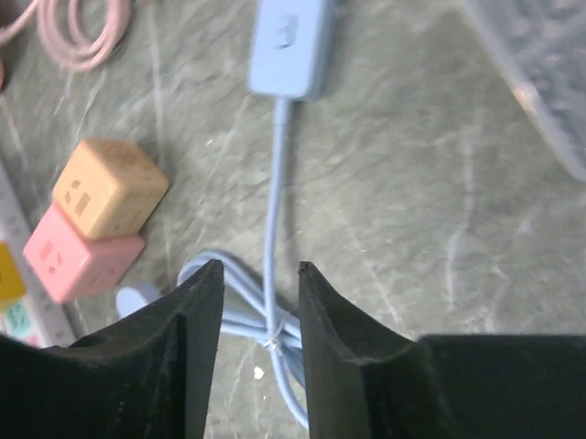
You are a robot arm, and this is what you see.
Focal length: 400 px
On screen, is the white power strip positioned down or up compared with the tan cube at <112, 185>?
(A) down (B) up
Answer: A
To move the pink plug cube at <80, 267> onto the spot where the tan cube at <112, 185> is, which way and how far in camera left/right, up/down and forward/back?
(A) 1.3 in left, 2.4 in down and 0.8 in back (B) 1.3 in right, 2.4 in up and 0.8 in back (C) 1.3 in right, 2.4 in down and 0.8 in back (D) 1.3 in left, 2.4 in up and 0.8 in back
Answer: B
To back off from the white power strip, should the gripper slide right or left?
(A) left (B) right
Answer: B
